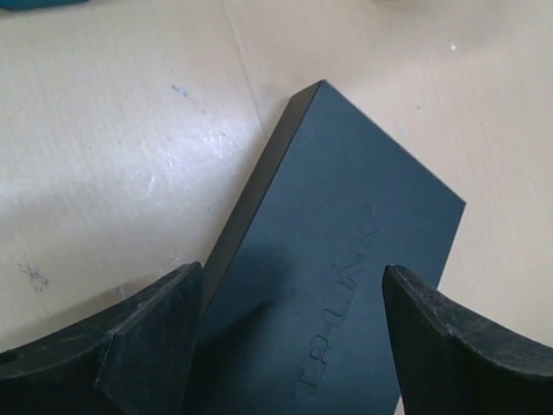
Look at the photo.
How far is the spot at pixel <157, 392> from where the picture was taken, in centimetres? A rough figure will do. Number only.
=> 11
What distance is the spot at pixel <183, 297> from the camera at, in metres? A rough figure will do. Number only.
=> 0.13
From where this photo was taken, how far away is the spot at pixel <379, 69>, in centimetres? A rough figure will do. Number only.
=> 23
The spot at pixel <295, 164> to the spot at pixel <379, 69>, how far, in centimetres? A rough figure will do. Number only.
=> 9
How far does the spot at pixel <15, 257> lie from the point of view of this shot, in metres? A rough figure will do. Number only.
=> 0.15
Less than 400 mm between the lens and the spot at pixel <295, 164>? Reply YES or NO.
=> YES
